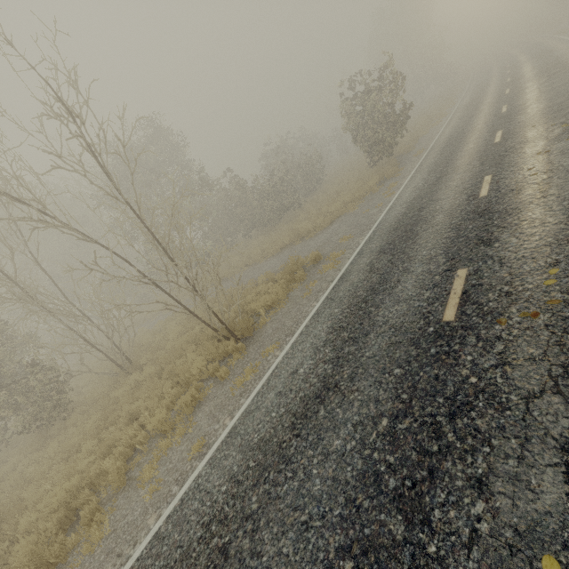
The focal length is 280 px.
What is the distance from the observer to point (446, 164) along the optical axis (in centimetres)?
1199

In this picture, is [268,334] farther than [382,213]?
No

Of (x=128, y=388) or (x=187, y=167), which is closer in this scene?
(x=128, y=388)

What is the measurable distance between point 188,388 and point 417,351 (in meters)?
6.75

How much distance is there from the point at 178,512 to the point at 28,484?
28.6 ft

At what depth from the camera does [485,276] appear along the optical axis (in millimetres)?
5086

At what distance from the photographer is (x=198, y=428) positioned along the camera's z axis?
6609mm

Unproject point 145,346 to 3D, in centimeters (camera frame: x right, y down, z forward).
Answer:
(-705, 313, 1442)

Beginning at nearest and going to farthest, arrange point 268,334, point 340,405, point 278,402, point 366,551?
point 366,551
point 340,405
point 278,402
point 268,334

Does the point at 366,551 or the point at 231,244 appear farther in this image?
the point at 231,244

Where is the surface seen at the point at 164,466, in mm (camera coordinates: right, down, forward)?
(-2605, 3932, 6152)

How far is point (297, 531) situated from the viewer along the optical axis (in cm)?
332

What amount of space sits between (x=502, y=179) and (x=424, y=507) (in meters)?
8.57

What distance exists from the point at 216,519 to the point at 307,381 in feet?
8.15

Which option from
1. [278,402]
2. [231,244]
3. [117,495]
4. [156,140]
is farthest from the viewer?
[231,244]

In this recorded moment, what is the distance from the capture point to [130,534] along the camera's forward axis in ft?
16.6

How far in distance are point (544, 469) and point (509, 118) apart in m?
15.0

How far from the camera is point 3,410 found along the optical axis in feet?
34.6

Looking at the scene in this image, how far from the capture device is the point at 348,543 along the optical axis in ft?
9.64

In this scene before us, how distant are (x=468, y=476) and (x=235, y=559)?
2893mm

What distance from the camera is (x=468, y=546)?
2455 mm

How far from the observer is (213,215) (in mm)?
23406

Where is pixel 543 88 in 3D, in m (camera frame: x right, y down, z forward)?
(12.16, -9.19, 13.34)
